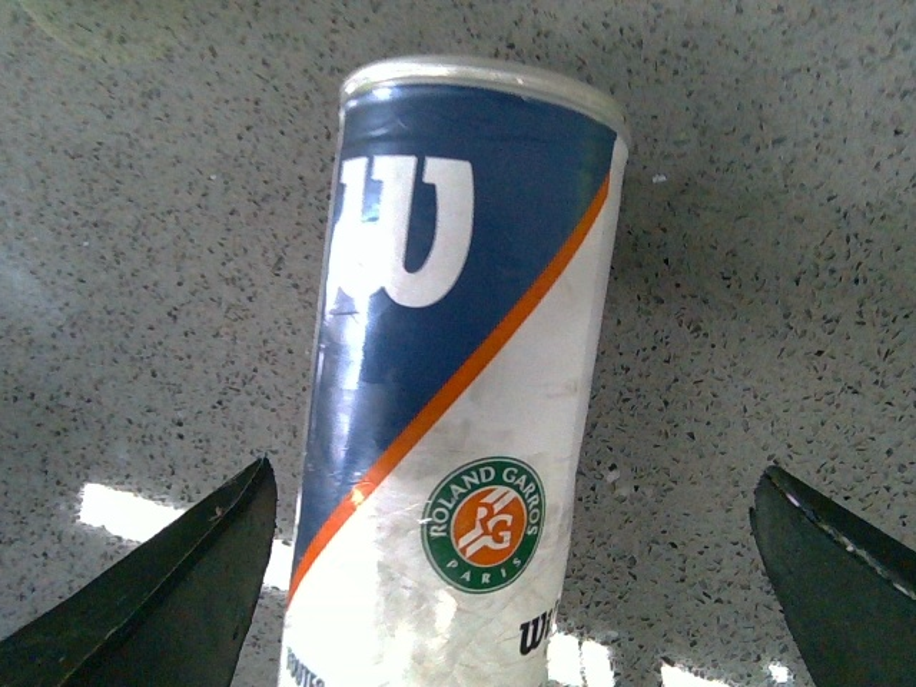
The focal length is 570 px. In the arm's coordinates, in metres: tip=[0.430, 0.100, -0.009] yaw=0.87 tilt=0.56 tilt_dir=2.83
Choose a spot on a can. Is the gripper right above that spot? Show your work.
Can: at (458, 402)
Spot straight below the gripper: (515, 460)
Offset right in the picture ≈ -0.011 m
Offset up in the picture ≈ 0.013 m
Picture right, in the arm's axes = (cos(yaw), sin(yaw)) = (cos(0.87), sin(0.87)) = (0.645, 0.764)
Picture up, in the arm's axes = (-sin(yaw), cos(yaw)) = (-0.764, 0.645)
Move = offset right * picture right + offset up * picture up = -0.011 * (0.645, 0.764) + 0.013 * (-0.764, 0.645) = (-0.017, 0.000) m
Goal = tip + move = (0.430, 0.100) + (-0.017, 0.000) = (0.413, 0.100) m
Distance to move = sqrt((-0.017)^2 + 0.000^2) = 0.017 m
Lined up (within 0.02 m)? 0.017 < 0.02, so yes
